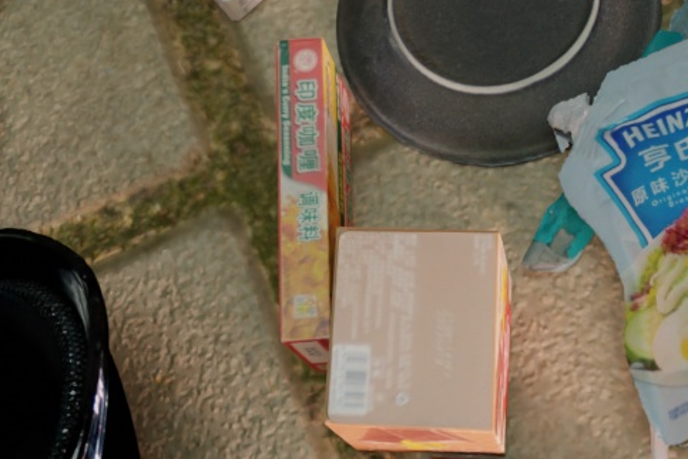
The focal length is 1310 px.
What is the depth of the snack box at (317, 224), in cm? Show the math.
Edges: (313, 37), (313, 370)
Physical size ~ 17.0 cm
Size in the image = 370 - 37 = 333 px
Distance from the camera = focal length * physical size / size in the image = 1310 * 17.0 / 333 = 66.9 cm
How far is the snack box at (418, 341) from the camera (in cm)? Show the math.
Edges: (418, 230), (418, 451)
Physical size ~ 10.6 cm
Size in the image = 451 - 230 = 221 px
Distance from the camera = focal length * physical size / size in the image = 1310 * 10.6 / 221 = 62.8 cm
